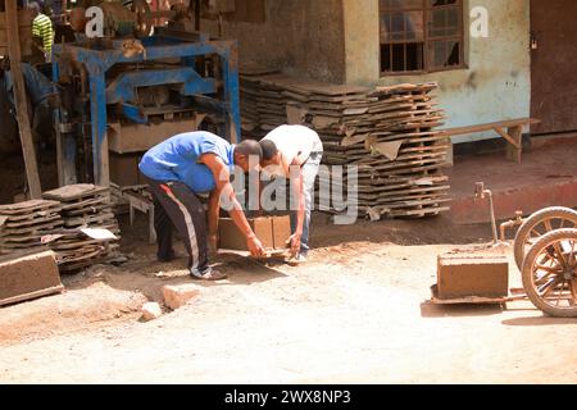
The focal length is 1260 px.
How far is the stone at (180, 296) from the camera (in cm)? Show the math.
Edge pixels: (161, 295), (200, 293)
Actual span ≈ 35.2 cm
Apparent span = √((200 - 161)² + (295 - 293)²) = 39 px
Distance from the camera = focal length · actual span / apparent span = 1260 · 35.2 / 39 = 1137.2 cm
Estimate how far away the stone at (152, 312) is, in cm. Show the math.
Edge pixels: (141, 311), (162, 311)
Actual span ≈ 18.9 cm
Apparent span = 162 - 141 = 21 px
Distance from the camera = focal length · actual span / apparent span = 1260 · 18.9 / 21 = 1134.0 cm
